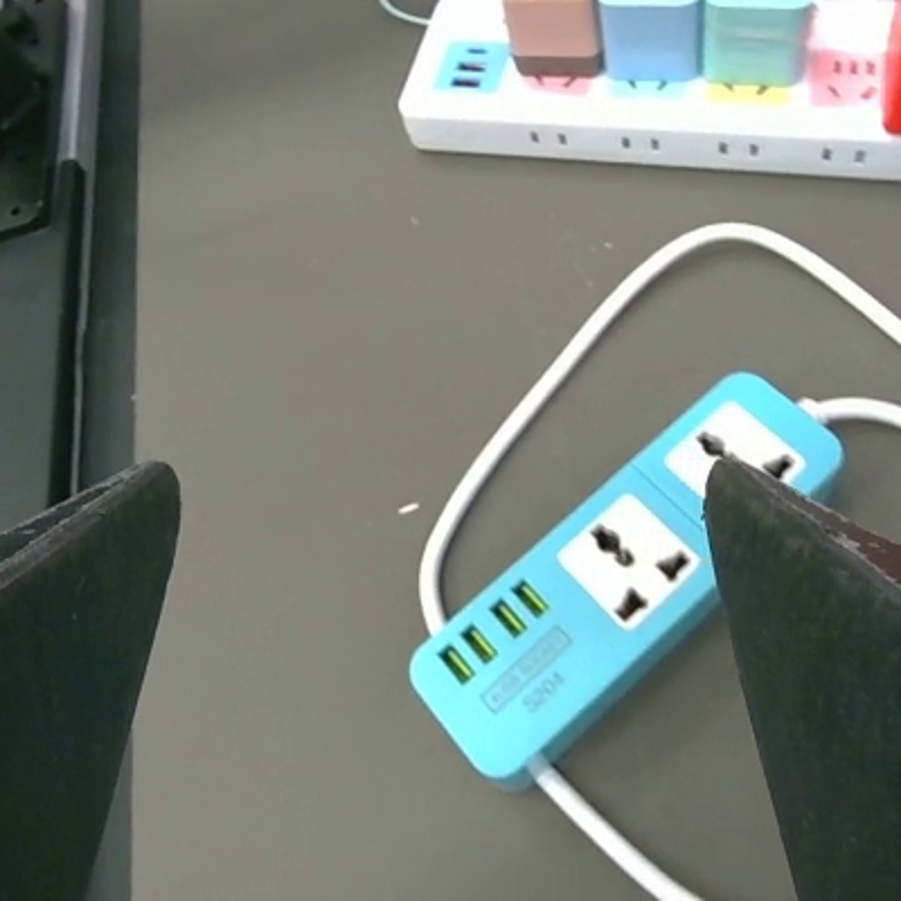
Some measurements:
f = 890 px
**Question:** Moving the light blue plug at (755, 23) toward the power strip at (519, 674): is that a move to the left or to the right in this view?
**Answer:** left

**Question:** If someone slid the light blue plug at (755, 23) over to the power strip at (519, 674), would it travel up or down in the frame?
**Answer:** down

